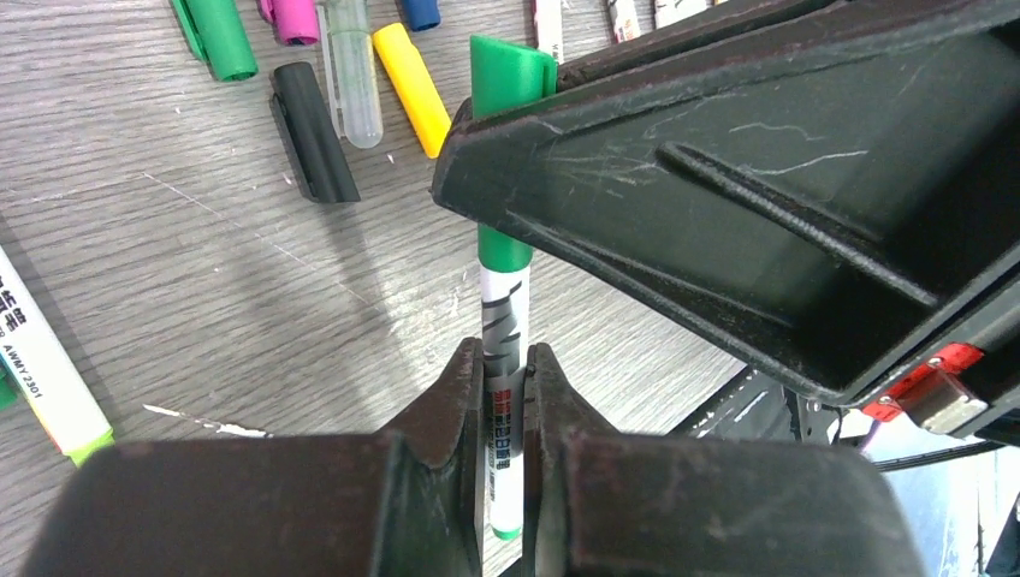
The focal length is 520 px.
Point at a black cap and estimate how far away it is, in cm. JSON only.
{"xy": [302, 120], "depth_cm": 14.7}
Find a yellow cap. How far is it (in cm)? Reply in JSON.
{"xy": [395, 48], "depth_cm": 16.2}
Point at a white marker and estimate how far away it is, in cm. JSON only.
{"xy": [33, 355], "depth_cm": 11.6}
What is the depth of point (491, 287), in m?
0.105
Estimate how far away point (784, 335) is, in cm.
9.3
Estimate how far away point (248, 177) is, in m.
0.149
